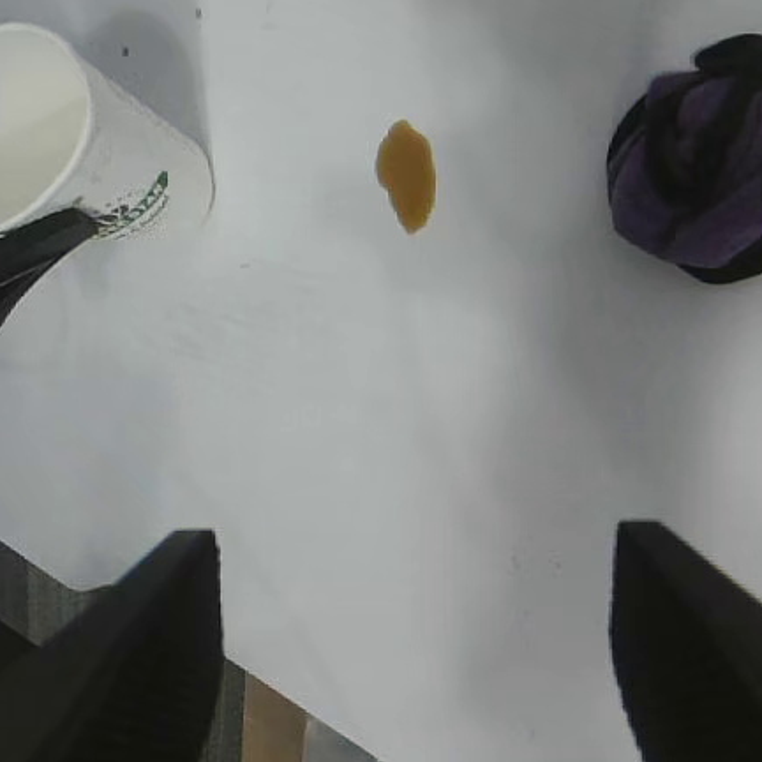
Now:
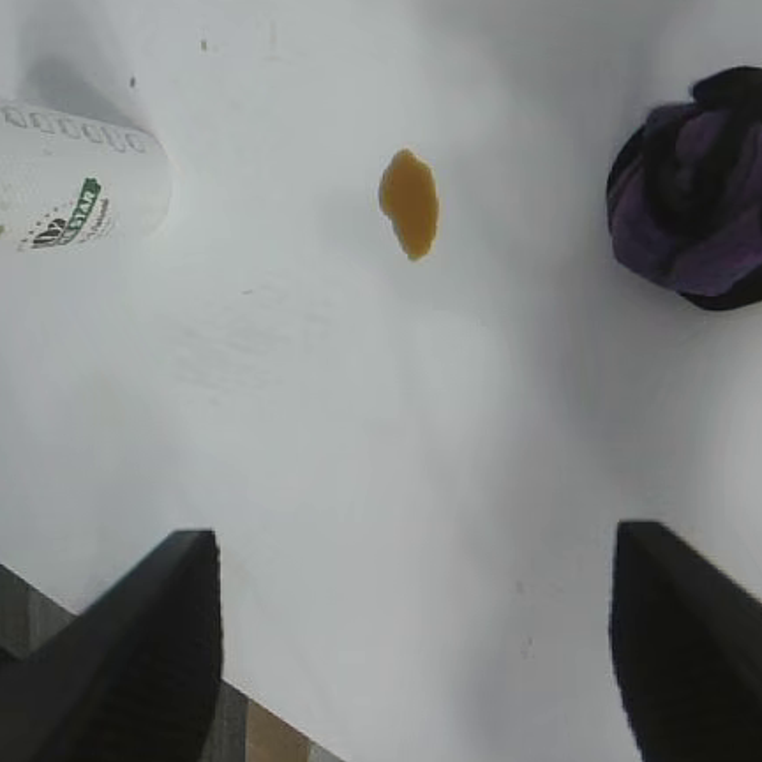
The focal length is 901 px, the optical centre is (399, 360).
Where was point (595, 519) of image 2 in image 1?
[592, 494]
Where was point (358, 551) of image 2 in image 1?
[355, 526]
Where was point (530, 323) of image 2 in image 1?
[528, 297]
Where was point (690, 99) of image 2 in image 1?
[693, 68]
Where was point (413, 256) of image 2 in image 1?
[410, 229]
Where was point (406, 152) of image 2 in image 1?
[403, 123]
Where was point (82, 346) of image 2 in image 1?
[76, 320]
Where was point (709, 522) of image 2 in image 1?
[707, 498]
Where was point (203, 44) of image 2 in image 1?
[198, 13]
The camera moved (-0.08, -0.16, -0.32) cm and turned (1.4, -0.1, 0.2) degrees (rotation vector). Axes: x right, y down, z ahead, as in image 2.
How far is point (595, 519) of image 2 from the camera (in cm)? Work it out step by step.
In image 1: (592, 494)
Lens distortion: small
Without the rotation = (592, 494) rotated by (-1.4, 0.1, -0.2) degrees = (595, 516)
Shift in y = 516 - 519 = -3 px, too small to triangulate
Estimated depth ~ 33.8 cm
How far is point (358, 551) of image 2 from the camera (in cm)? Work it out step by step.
In image 1: (355, 526)
Lens distortion: small
Without the rotation = (355, 526) rotated by (-1.4, 0.1, -0.2) degrees = (357, 549)
Shift in y = 549 - 551 = -2 px, too small to triangulate
Estimated depth ~ 40.6 cm
